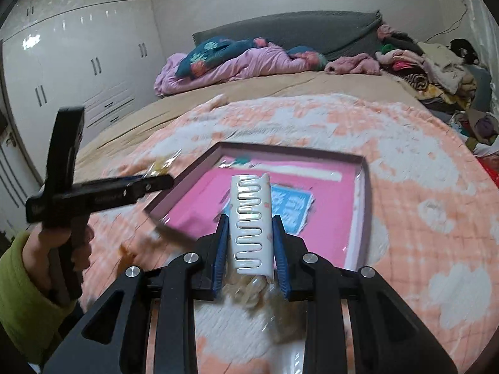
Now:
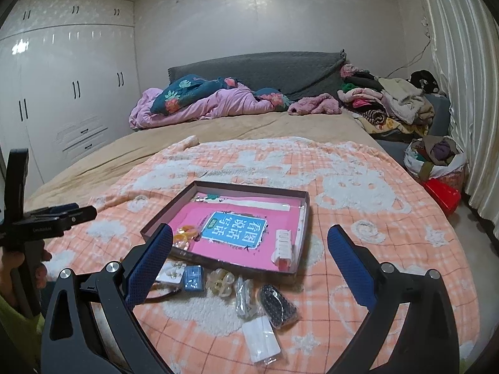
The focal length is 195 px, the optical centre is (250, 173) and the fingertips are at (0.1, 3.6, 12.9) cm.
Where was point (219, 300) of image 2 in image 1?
[240, 311]
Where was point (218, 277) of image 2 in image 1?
[241, 282]
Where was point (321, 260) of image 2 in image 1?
[386, 257]
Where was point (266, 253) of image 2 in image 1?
[313, 242]
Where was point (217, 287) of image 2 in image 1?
[239, 295]
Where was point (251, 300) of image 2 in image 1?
[286, 317]
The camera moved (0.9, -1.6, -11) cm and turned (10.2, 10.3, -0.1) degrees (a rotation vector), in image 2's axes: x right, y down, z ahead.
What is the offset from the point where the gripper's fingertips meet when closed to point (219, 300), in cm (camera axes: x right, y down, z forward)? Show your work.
Match in image 1: (240, 311)
Lens distortion: large, but it mostly cancels out here
Corrected for the turn = (240, 311) rotated by (-10.2, -10.3, 0.1) degrees = (199, 377)
Parallax in y = 377 - 300 = 77 px
Pixels from centre = 377 - 173 = 204 px
Depth = (focal length * move down - pixels from centre * move ahead) / parallax = (195 * (-1.6) - 204 * (-11)) / 77 = (-312 - (-2244)) / 77 = 1932 / 77 = 25.1 cm
Right of the camera ~ -4.8 cm
Down from the camera ~ 19.6 cm
Offset = (right, down, depth) - fingertips = (-4.8, 19.6, 25.1) - (0.1, 3.6, 12.9) = (-4.9, 16.0, 12.2) cm
Between the fingers? no
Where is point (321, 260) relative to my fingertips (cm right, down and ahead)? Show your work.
Match in image 1: (386, 257)
Lens distortion: too large to triangulate
Depth by eye ~ 29.1 cm
Right of the camera ~ 12.2 cm
Down from the camera ~ 14.8 cm
Offset = (right, down, depth) - fingertips = (12.2, 14.8, 29.1) - (0.1, 3.6, 12.9) = (12.1, 11.2, 16.2) cm
Between the fingers? no
